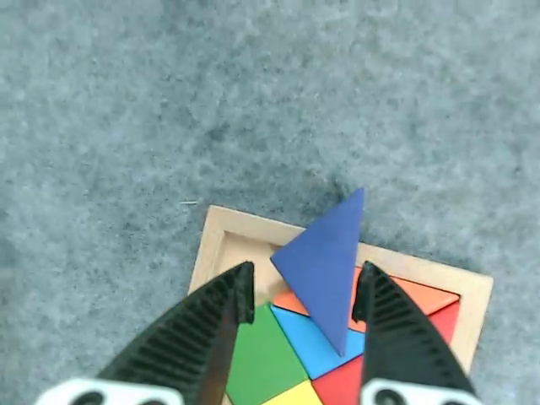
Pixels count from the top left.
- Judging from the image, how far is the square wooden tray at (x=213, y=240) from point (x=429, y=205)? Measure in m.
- approximately 0.095 metres
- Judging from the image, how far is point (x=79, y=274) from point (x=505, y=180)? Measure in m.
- approximately 0.199 metres
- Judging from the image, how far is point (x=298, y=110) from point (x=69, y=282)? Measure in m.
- approximately 0.140 metres
